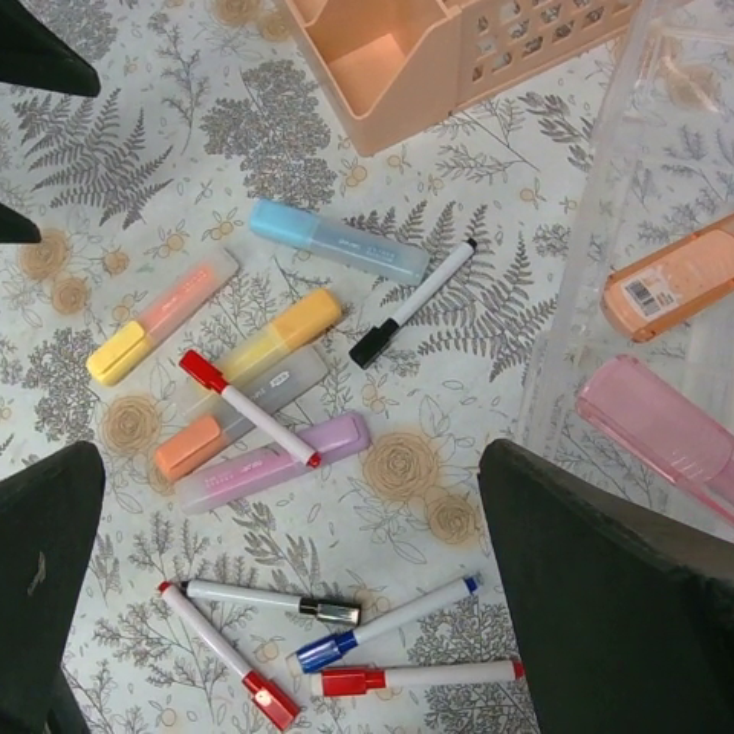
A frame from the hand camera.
If the image were flipped only top to bottom, which side of the orange highlighter at column 690, row 274 would the yellow cap at column 127, row 347 be on, right or left?
A) right
B) left

B)

To touch the orange highlighter at column 690, row 274, would the camera have to travel farther than the red-capped marker at column 199, row 367 is from it?
A) yes
B) no

B)

Which direction, left or right, should a viewer glance to move from the yellow cap at column 127, row 347 over to the orange highlighter at column 690, row 274 in this picture?
A) left
B) right

B)

Were the two exactly the same model, which would appear bigger in this gripper's view, the red-capped marker at column 199, row 367 or the orange highlighter at column 690, row 274?
A) the red-capped marker
B) the orange highlighter

B)

After a left-right flip of the picture, where would the pink highlighter at column 636, row 409 sit relative to the red-capped marker at column 199, row 367: right or left?
A) left
B) right

A)

